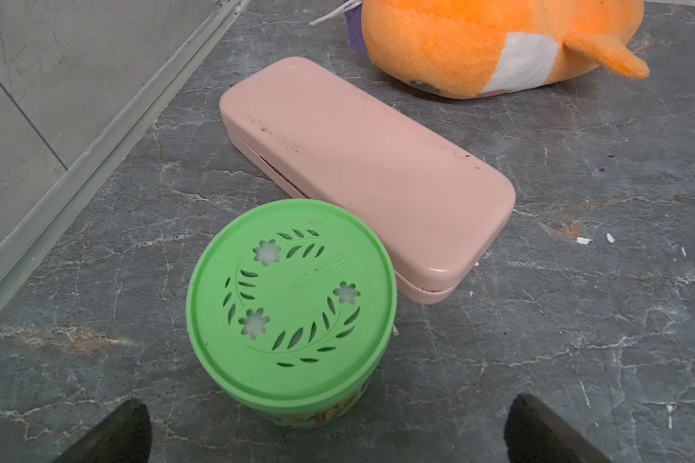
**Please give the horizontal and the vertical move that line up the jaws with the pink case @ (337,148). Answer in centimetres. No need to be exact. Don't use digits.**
right by one centimetre, up by three centimetres

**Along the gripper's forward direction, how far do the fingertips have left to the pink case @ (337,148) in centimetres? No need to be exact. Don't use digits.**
twelve centimetres

